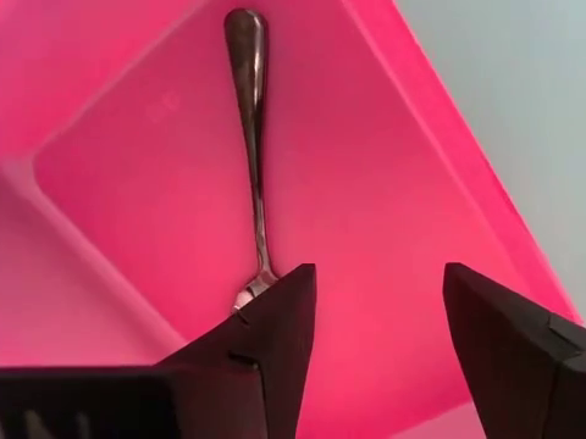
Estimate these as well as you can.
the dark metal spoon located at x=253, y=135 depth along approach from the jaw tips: 3 inches
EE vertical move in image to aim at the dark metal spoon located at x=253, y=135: Up
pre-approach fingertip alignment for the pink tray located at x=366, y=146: Left by 0 inches; up by 1 inch
